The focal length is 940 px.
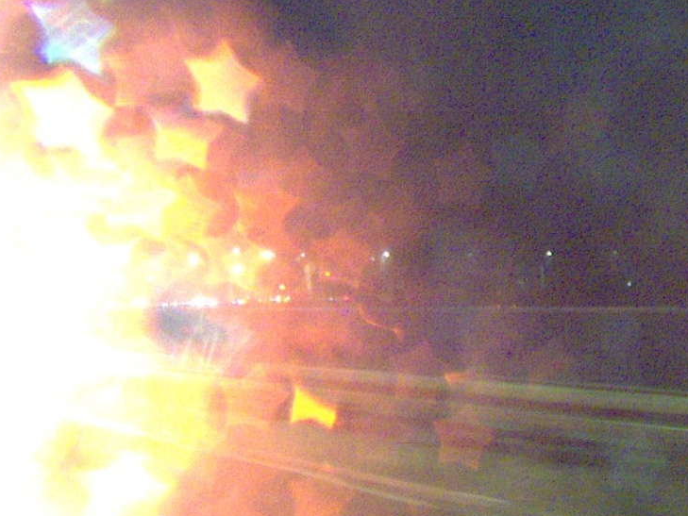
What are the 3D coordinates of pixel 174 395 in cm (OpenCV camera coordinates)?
(-223, 181, 1317)

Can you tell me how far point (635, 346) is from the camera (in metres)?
9.41

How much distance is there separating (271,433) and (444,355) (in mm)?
3137

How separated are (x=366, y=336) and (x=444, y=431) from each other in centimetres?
541

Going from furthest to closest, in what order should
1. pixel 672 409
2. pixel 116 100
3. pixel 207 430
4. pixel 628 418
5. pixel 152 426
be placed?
pixel 152 426, pixel 207 430, pixel 628 418, pixel 672 409, pixel 116 100

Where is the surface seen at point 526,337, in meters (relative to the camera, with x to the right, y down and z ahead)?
(2.10, 0.88, 10.70)

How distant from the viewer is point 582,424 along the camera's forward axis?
6303 millimetres

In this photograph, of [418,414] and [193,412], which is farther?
[193,412]

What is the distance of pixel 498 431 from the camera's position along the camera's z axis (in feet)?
27.8

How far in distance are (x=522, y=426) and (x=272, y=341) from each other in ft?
29.3

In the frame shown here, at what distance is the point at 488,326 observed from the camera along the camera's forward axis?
37.2 feet

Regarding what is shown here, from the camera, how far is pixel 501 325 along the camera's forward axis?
36.2 ft

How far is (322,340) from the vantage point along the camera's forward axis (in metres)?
14.1

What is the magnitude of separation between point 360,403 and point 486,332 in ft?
10.7

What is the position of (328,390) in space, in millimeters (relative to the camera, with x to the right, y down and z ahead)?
(-123, 1178, 8775)

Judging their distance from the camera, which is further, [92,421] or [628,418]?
[92,421]

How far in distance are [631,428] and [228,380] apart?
530 centimetres

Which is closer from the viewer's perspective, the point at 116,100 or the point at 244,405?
the point at 116,100

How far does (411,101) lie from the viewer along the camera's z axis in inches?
99.2

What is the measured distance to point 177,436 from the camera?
403 inches

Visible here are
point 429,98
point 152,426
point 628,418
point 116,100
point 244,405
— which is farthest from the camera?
point 244,405

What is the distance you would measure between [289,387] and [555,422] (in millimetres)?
3494

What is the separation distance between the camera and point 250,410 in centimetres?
1121
